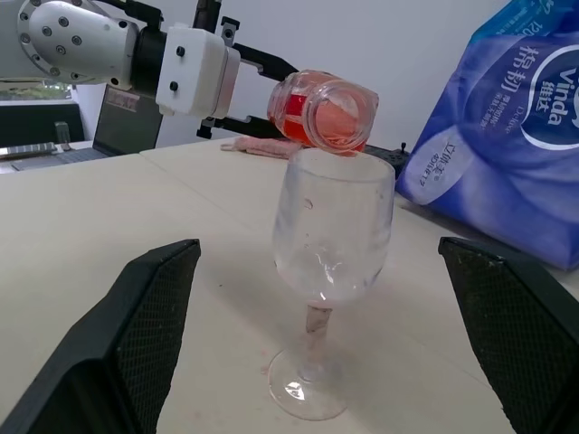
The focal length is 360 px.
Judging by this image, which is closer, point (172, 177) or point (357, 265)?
point (357, 265)

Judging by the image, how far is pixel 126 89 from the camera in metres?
0.244

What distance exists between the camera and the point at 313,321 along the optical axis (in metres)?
0.252

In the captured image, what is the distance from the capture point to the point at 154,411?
69 millimetres

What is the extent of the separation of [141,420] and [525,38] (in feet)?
1.881

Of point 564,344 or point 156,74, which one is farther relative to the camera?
point 156,74

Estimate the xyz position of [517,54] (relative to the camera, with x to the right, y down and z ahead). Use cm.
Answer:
(29.6, -21.1, 44.9)

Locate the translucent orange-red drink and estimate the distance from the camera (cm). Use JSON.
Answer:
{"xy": [325, 113], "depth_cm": 19.3}

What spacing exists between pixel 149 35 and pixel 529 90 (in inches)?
17.41

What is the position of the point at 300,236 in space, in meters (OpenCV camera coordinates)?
(0.009, 0.010, 0.209)

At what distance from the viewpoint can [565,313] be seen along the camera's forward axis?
62 mm

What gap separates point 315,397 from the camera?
0.255 meters

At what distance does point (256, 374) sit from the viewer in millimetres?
270

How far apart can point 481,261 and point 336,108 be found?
0.130m

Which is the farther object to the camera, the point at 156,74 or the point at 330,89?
the point at 156,74

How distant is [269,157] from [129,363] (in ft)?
2.280

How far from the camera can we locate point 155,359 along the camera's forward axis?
0.071m

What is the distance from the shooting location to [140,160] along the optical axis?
26.38 inches
